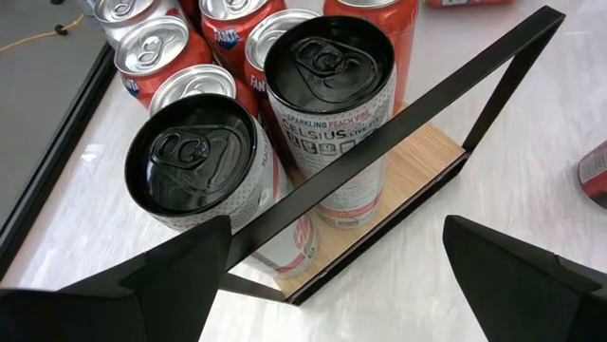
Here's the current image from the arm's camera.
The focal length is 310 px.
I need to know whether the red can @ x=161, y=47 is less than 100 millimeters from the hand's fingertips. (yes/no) no
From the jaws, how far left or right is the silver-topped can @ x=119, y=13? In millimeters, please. Probably 152 millimeters to the left.
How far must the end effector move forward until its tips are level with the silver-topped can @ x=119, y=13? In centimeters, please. About 16 centimeters.
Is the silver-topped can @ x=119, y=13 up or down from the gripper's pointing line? You'd move up.
